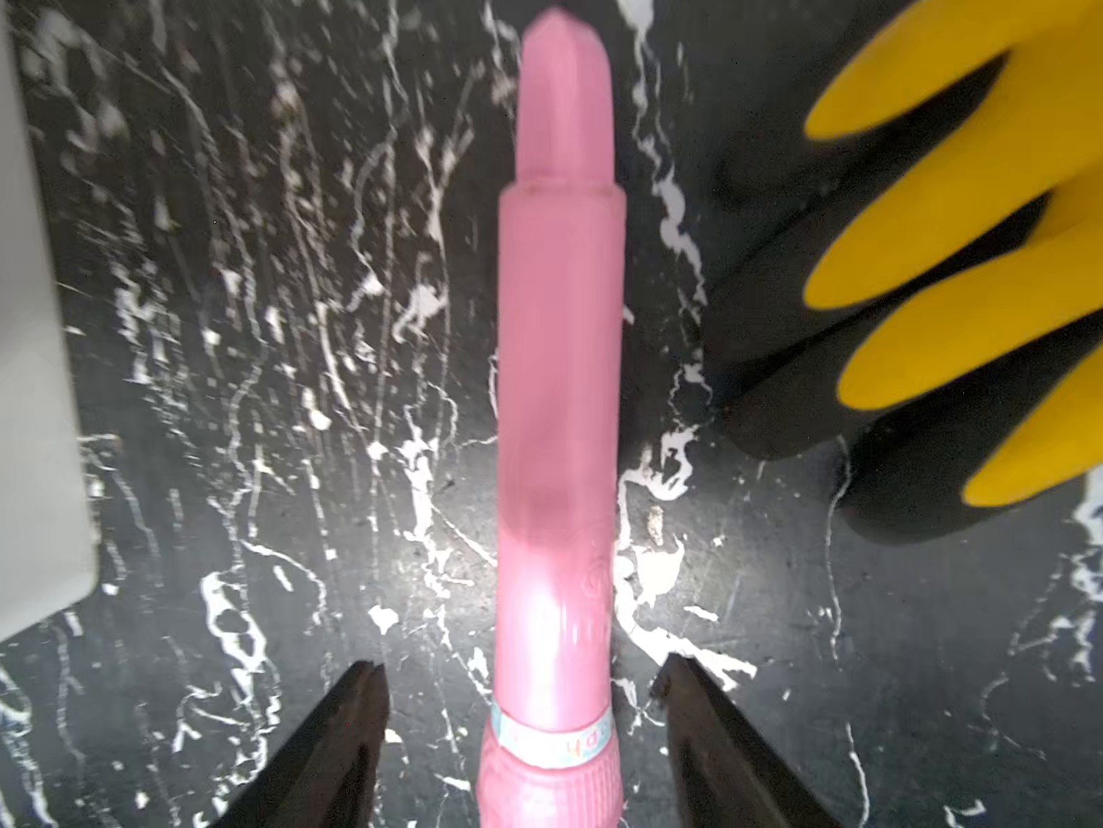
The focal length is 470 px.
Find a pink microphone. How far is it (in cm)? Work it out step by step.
Pixel: (551, 780)
Edge pixels: (499, 418), (617, 418)
Apparent span = 617 − 499 = 118 px
Real span ≈ 3.1 cm
Depth = focal length × real span ÷ apparent span = 470 × 3.1 ÷ 118 = 12.3 cm
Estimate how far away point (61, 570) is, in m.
0.200
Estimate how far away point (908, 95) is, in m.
0.097
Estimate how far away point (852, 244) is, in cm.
10.4
